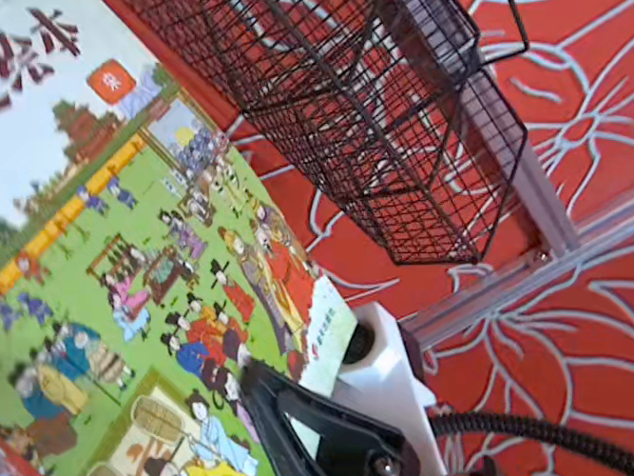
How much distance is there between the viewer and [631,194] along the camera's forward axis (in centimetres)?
87.0

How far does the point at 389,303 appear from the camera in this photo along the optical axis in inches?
34.95

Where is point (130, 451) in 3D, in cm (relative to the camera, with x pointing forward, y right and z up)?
(17.2, -5.3, -5.7)

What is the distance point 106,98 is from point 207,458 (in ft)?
0.41

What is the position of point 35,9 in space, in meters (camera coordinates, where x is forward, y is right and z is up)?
(0.215, -0.099, 0.075)

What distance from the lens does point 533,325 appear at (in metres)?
0.89

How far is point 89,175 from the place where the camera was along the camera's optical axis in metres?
0.20

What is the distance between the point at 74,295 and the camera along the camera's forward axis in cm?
17.9

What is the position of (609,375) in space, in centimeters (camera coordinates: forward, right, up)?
(82.3, 31.9, -15.1)

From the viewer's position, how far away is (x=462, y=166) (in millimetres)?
699

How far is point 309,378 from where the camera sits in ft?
0.85

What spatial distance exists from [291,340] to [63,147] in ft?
0.37

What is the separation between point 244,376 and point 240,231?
0.06 meters

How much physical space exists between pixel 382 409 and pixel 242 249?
0.338 ft

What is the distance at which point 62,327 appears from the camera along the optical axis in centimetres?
17.1

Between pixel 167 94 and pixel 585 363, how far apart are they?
0.71 metres

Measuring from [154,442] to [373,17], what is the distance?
41.1 centimetres

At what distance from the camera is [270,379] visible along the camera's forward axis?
22.5 cm
